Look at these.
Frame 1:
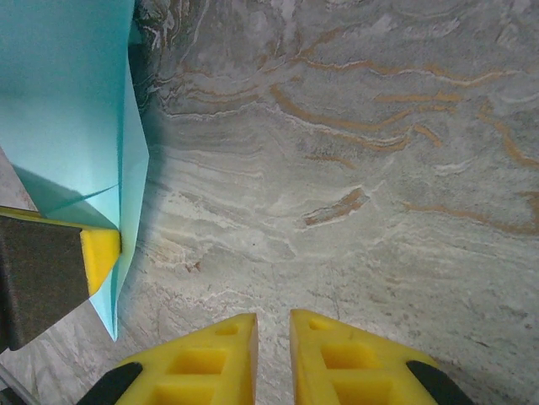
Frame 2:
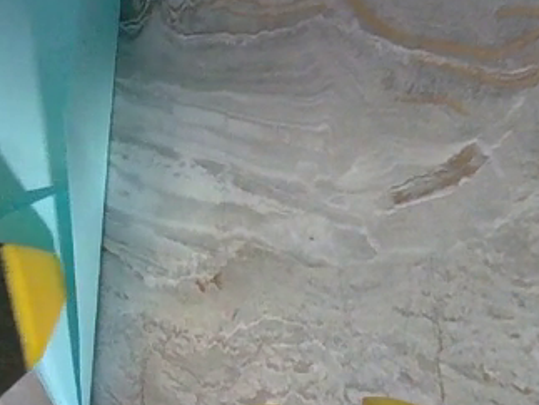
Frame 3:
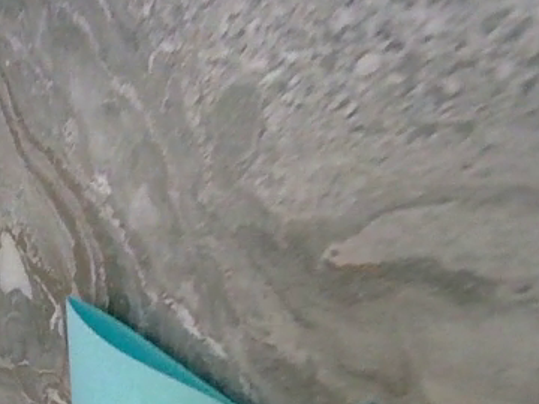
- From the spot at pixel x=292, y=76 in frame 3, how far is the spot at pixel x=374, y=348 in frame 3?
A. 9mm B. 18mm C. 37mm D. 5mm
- C
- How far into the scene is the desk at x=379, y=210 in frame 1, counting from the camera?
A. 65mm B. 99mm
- B
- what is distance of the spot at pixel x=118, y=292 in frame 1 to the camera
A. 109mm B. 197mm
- B
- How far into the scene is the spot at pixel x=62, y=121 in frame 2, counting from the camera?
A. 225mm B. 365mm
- A
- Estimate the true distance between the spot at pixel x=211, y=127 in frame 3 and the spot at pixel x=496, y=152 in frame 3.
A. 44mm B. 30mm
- A
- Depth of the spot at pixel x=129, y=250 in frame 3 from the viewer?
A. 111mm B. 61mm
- A
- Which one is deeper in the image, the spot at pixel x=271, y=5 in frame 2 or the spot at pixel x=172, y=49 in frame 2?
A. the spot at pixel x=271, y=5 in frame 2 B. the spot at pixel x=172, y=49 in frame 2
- B
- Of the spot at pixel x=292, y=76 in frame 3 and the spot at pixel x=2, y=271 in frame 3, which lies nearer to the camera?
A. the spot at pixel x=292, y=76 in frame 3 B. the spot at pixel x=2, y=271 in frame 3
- A
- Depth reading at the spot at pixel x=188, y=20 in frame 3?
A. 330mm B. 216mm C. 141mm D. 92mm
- D
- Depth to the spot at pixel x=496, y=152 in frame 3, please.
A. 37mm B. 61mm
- B
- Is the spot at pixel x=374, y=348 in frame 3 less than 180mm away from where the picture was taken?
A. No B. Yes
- B
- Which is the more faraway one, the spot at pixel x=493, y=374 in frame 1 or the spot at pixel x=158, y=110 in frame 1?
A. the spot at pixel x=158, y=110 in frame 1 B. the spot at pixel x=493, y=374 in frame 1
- A
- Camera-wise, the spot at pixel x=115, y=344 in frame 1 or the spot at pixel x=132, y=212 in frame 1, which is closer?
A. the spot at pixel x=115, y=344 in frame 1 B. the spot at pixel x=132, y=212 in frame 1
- B
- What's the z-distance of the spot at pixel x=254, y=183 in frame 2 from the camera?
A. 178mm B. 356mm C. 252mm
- A
